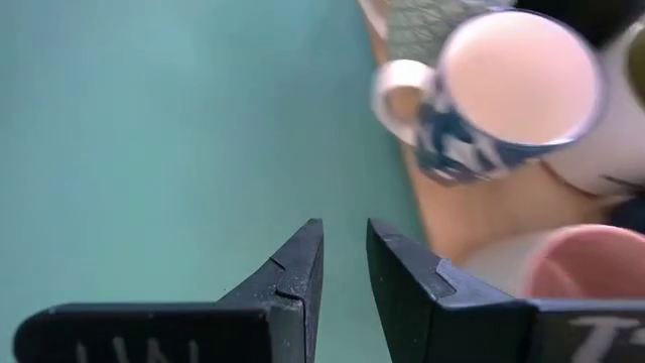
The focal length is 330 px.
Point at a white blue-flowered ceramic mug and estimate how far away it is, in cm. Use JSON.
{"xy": [514, 87], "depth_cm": 18.4}
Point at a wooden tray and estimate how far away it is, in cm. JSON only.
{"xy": [482, 212], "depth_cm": 26.8}
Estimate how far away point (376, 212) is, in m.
0.31
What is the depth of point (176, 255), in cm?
30.3
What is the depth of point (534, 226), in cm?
26.5
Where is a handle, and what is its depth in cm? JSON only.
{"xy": [401, 74], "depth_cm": 19.6}
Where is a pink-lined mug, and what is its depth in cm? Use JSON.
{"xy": [576, 261], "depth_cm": 20.3}
